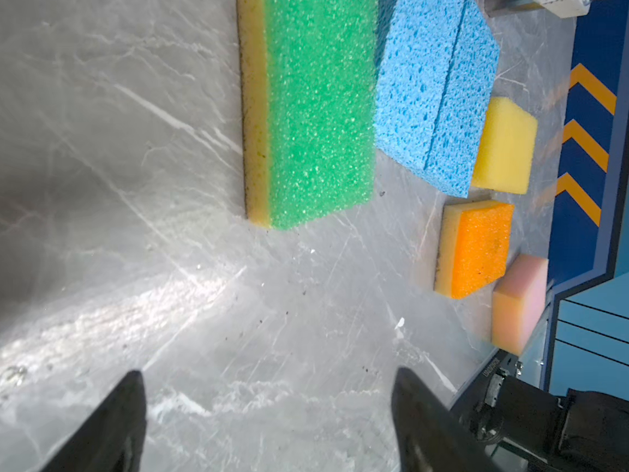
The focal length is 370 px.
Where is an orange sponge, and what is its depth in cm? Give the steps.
Pixel: (474, 227)
Opposite edges: (467, 295), (479, 202)
Span in pixels = √((479 - 467)² + (295 - 202)²) = 94 px
True span ≈ 7.5 cm
Distance from the camera = focal length × true span / span in pixels = 370 × 7.5 / 94 = 29.5 cm
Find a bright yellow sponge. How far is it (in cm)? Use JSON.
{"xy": [510, 127], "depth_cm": 31.5}
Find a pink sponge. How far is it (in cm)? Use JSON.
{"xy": [518, 306], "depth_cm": 41.1}
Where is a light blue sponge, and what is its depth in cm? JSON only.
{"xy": [438, 47], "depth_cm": 23.6}
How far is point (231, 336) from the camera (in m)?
0.168
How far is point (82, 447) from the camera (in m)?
0.069
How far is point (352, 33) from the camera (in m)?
0.170
